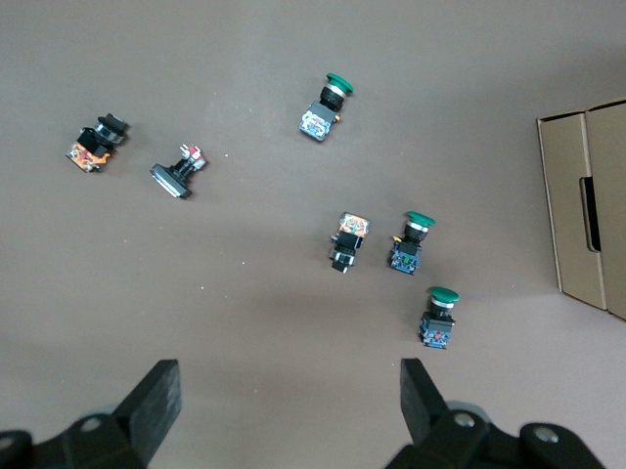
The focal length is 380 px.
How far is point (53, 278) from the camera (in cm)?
51.9
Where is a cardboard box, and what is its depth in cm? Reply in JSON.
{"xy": [583, 142], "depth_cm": 41.7}
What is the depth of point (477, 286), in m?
0.522
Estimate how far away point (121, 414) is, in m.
0.114
